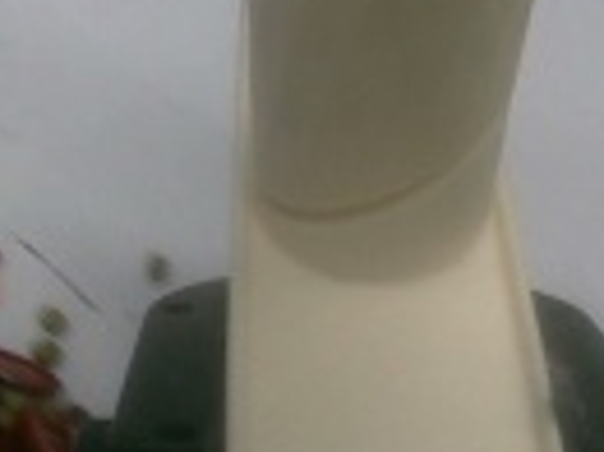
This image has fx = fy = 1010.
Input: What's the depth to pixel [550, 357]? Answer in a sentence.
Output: The estimated depth of pixel [550, 357] from the camera is 9 cm.
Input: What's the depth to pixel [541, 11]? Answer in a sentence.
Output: The estimated depth of pixel [541, 11] from the camera is 29 cm.
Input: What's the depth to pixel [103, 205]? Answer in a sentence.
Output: The estimated depth of pixel [103, 205] from the camera is 20 cm.
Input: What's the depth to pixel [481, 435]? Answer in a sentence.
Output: The estimated depth of pixel [481, 435] from the camera is 8 cm.
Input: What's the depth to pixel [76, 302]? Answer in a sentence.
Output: The estimated depth of pixel [76, 302] from the camera is 18 cm.
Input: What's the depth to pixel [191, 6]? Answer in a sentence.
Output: The estimated depth of pixel [191, 6] from the camera is 26 cm.
